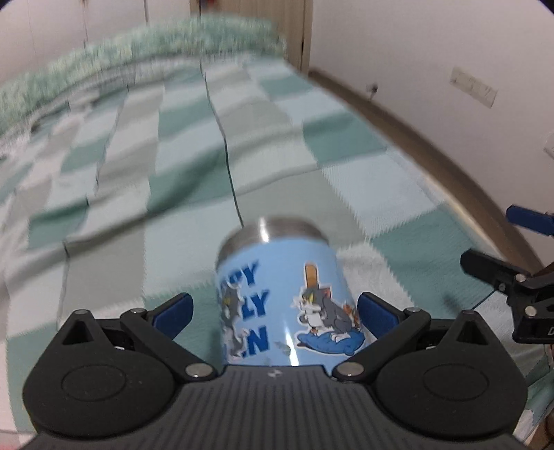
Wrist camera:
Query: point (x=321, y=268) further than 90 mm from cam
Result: Yes
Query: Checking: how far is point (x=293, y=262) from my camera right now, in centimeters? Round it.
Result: I'd estimate 13 cm.
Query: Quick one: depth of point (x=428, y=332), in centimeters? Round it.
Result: Around 8 cm.
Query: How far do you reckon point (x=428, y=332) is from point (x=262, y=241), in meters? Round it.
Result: ~0.09 m
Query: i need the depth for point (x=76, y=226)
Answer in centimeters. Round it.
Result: I'd estimate 24 cm.
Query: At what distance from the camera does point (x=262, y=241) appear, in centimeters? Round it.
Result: Around 14 cm.
